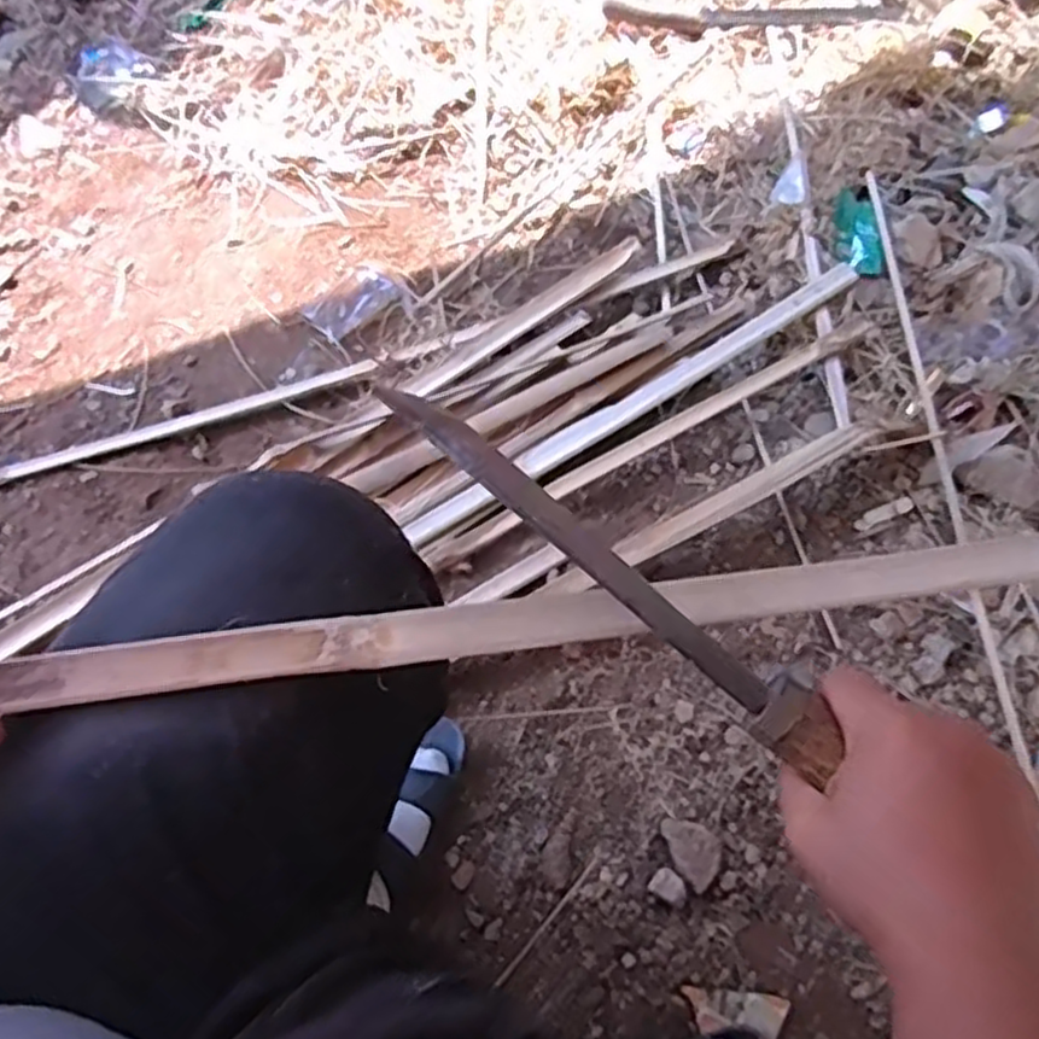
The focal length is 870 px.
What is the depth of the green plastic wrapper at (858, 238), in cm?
102.5
